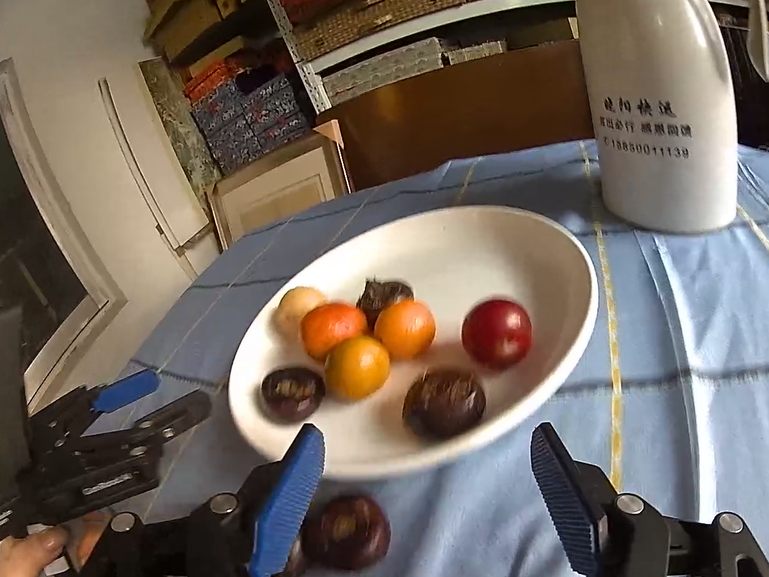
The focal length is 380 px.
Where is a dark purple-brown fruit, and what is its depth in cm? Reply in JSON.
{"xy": [445, 403], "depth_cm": 17.6}
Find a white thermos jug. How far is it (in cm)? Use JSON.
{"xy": [655, 59], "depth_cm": 17.9}
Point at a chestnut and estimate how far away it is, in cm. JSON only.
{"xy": [292, 392], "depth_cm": 21.9}
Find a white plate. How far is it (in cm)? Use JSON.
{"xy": [458, 257], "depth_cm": 31.3}
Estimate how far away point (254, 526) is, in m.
0.068
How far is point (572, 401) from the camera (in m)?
0.188
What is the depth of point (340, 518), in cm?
15.6
